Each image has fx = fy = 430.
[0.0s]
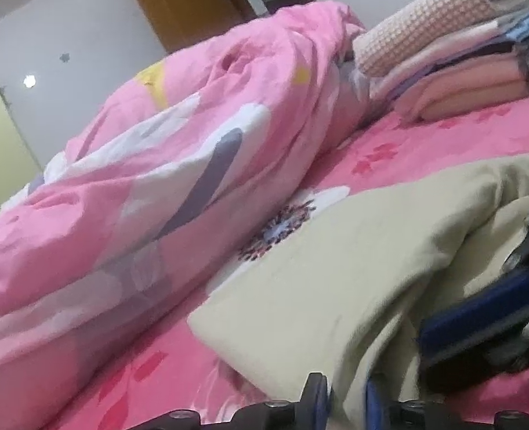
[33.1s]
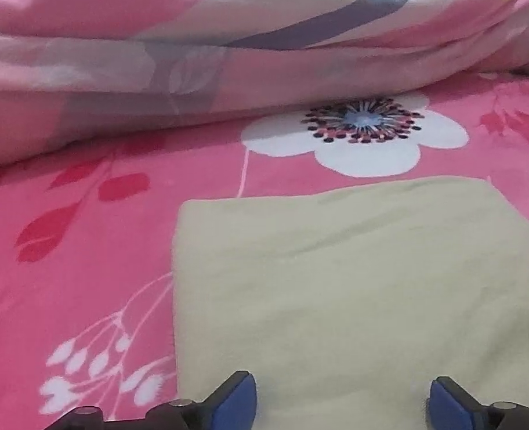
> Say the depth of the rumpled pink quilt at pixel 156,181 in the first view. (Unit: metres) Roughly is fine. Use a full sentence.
From the lens, the rumpled pink quilt at pixel 156,181 in the first view is about 0.54 m away.
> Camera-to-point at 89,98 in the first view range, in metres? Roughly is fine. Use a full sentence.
Seen from the camera, the point at 89,98 in the first view lies at a depth of 2.58 m.
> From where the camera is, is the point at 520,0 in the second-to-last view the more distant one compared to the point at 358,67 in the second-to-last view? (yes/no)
No.
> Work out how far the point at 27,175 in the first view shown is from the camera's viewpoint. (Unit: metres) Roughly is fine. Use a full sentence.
Measured from the camera, the point at 27,175 in the first view shown is 2.12 m away.
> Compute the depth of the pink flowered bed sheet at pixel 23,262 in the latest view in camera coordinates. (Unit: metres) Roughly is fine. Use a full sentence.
The pink flowered bed sheet at pixel 23,262 in the latest view appears at a camera distance of 0.28 m.
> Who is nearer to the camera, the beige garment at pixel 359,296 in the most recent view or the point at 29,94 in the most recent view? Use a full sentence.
Looking at the beige garment at pixel 359,296 in the most recent view and the point at 29,94 in the most recent view, the camera sits closer to the beige garment at pixel 359,296 in the most recent view.
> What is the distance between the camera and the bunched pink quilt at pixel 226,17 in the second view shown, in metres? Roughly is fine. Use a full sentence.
Relative to the camera, the bunched pink quilt at pixel 226,17 in the second view shown sits at a depth of 0.37 m.
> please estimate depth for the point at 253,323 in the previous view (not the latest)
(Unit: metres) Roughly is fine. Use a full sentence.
In camera coordinates, the point at 253,323 in the previous view (not the latest) has a depth of 0.27 m.
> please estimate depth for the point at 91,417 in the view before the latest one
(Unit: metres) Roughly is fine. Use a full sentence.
The range from the camera to the point at 91,417 in the view before the latest one is 0.42 m.
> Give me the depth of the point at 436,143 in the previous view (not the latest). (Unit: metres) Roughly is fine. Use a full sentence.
The depth of the point at 436,143 in the previous view (not the latest) is 0.58 m.
